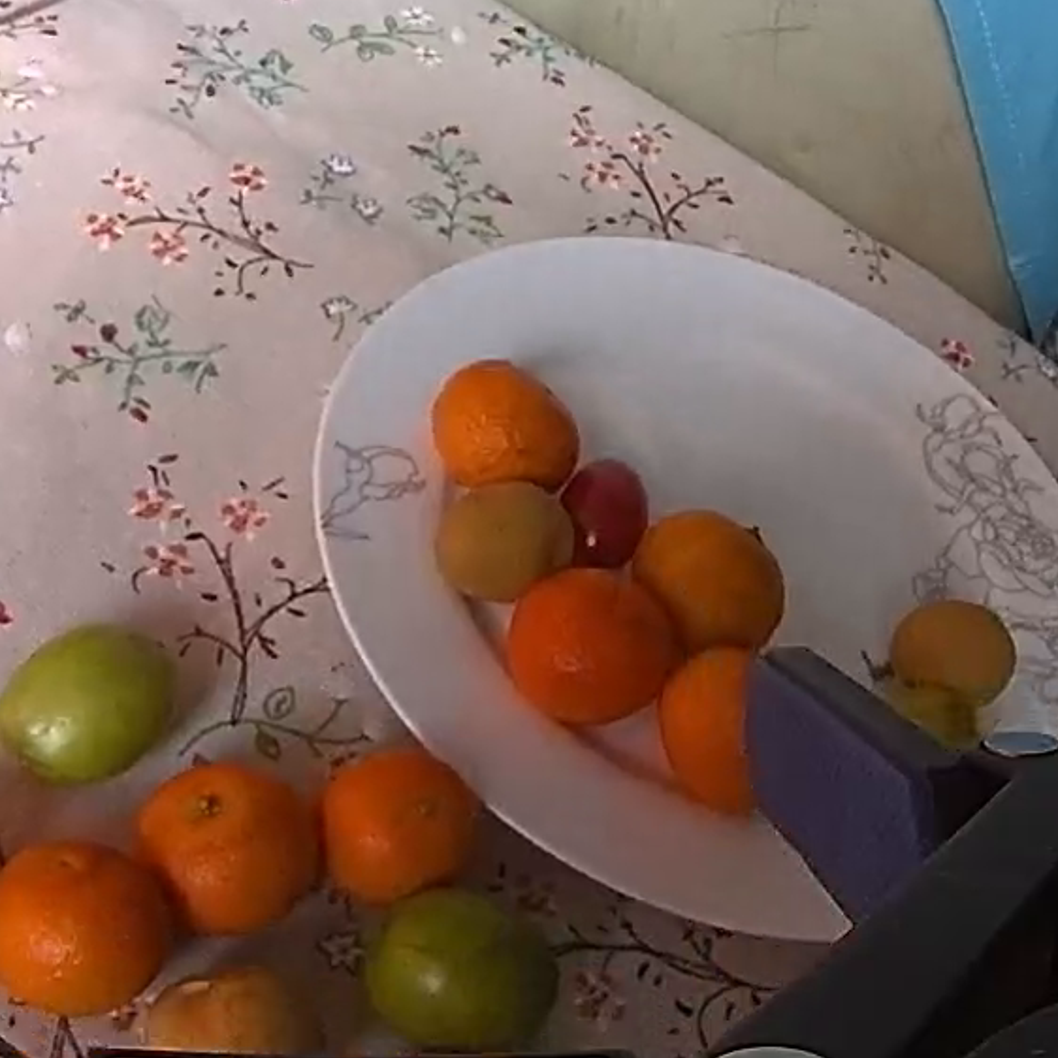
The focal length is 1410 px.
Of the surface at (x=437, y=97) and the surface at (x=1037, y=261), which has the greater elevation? the surface at (x=1037, y=261)
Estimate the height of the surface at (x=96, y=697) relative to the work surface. 0.8 inches
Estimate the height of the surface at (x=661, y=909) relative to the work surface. 0.6 inches
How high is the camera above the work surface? 9.3 inches
